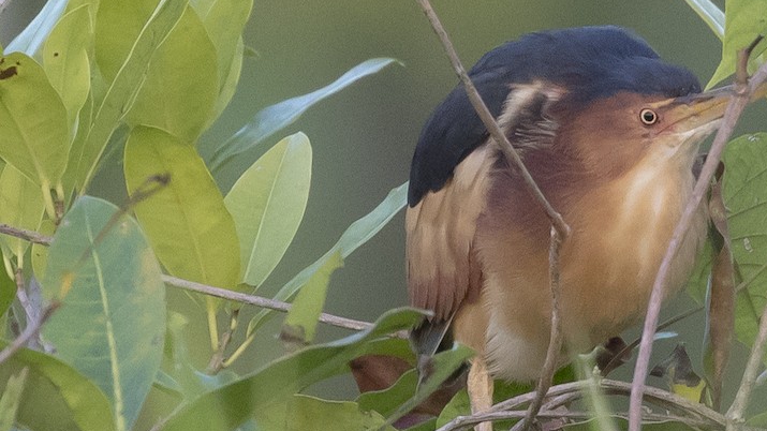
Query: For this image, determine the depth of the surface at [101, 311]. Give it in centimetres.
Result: 47.6
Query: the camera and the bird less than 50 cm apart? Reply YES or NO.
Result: NO.
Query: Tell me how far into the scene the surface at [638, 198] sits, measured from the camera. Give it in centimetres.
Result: 81.6
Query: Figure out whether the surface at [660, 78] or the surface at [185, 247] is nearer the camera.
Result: surface at [185, 247]
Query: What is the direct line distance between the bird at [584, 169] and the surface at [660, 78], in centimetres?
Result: 4.6
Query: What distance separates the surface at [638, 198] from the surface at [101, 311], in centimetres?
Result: 36.0
